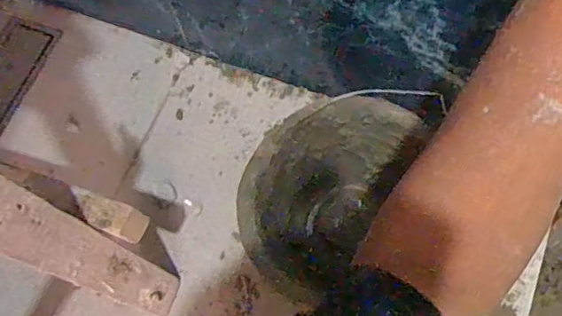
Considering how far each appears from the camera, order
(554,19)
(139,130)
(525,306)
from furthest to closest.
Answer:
(139,130) > (525,306) > (554,19)

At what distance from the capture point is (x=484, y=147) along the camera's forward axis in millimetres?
293

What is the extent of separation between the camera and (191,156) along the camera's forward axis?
32.63 inches

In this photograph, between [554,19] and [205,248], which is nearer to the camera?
[554,19]

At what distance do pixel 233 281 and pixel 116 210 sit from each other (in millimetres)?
266

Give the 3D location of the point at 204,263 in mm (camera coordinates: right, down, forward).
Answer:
(-108, 148, 773)

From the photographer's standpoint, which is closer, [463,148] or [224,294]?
[463,148]

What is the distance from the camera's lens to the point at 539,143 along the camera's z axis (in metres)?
0.285

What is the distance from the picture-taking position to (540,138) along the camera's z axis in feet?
0.934

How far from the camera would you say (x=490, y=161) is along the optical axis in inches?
11.45

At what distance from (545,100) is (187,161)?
0.610 m

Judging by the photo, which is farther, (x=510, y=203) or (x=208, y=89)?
(x=208, y=89)

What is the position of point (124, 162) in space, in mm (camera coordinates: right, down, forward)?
(-235, 7, 822)

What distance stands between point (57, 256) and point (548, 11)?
1.451 feet

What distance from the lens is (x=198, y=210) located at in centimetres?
79.9

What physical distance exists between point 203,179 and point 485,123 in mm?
571

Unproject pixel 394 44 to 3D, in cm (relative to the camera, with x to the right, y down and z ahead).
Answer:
(13.3, -13.3, 64.7)

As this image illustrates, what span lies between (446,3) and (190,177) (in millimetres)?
443

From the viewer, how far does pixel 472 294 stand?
0.295 metres

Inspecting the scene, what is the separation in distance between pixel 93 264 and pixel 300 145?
273 mm

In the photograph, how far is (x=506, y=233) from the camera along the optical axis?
0.962 ft

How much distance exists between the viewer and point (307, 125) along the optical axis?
2.187 feet

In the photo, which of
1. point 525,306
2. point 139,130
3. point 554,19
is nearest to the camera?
point 554,19
